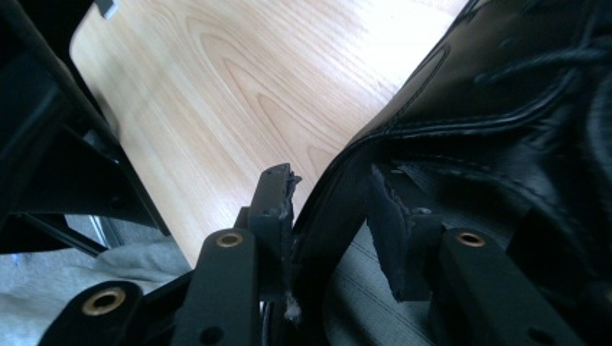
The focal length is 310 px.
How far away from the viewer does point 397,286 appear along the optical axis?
0.265 ft

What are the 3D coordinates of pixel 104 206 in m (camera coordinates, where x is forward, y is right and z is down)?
(0.346, -0.222, 0.038)

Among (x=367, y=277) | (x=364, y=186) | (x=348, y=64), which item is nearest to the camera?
(x=364, y=186)

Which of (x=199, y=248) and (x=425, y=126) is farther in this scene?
(x=199, y=248)

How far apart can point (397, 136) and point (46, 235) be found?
1424 millimetres

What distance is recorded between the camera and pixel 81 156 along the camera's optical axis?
0.996ft

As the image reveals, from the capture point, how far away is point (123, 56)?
31.0 cm

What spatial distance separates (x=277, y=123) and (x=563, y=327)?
0.624 ft

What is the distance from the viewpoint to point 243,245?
7.0cm

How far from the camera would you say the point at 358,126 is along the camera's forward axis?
193 mm

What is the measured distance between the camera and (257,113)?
0.748 feet

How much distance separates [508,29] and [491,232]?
0.322 ft

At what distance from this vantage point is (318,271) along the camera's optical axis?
165 millimetres

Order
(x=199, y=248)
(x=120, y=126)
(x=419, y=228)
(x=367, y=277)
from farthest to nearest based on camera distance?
(x=120, y=126), (x=199, y=248), (x=367, y=277), (x=419, y=228)

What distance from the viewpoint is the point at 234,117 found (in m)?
0.24

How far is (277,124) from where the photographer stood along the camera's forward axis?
0.717 feet

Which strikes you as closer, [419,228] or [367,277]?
[419,228]

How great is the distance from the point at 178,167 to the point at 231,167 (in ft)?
0.18

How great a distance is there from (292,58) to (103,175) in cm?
24.5

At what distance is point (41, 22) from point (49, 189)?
213mm

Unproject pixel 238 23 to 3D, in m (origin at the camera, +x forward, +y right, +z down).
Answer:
(0.249, -0.053, -0.119)

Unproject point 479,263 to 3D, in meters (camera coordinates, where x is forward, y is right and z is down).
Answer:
(0.062, 0.035, 0.018)

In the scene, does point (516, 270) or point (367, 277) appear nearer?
point (516, 270)
